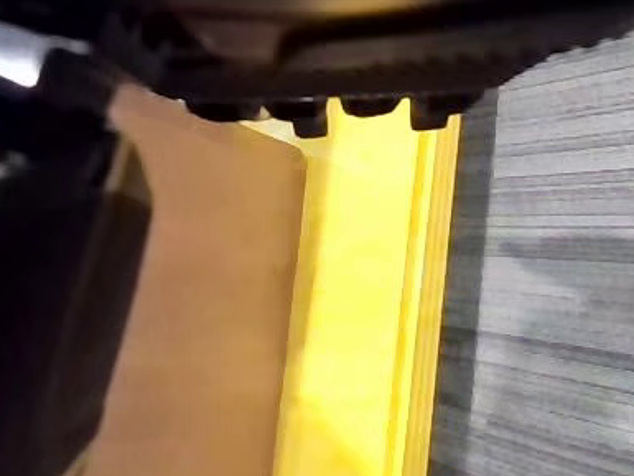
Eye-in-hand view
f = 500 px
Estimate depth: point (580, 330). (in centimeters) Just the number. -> 68
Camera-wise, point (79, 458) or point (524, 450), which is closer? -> point (79, 458)
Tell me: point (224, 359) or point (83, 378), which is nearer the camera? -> point (83, 378)
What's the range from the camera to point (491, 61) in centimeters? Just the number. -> 7
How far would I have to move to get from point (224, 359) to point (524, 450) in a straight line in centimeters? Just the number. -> 42
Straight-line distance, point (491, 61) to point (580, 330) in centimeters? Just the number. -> 70
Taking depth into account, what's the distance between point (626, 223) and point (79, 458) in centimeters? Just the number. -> 73
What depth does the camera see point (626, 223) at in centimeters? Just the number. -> 66
